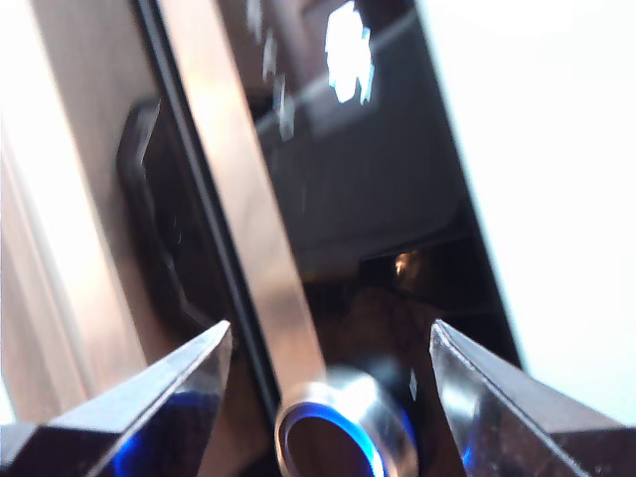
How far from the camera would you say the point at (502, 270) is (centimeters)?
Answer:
About 12.9 cm
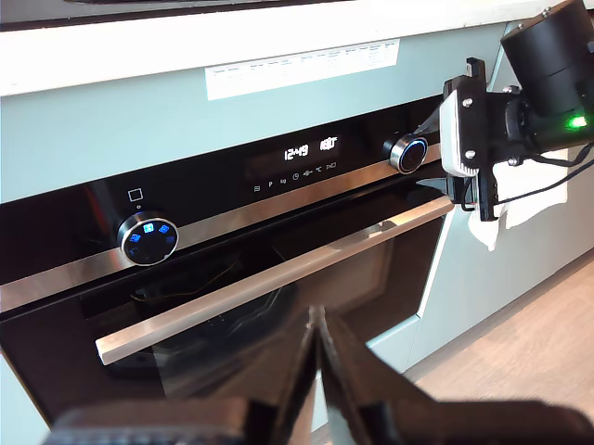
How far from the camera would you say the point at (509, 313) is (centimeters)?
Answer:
About 125.8 cm
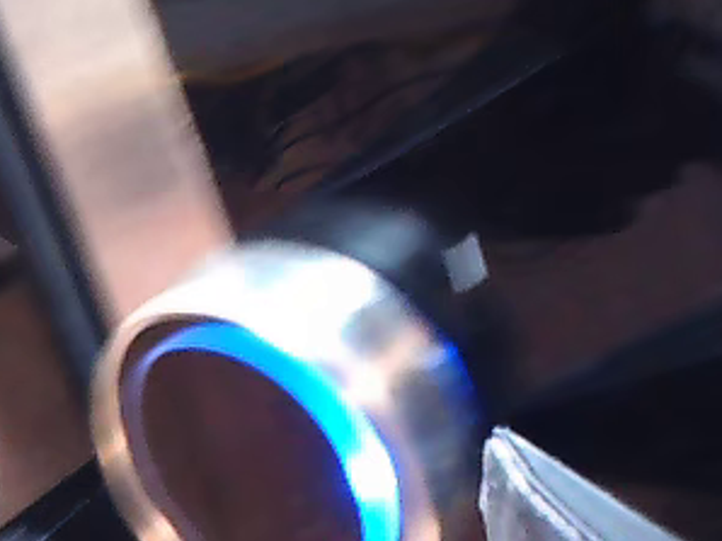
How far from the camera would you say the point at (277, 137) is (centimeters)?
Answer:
About 14.7 cm
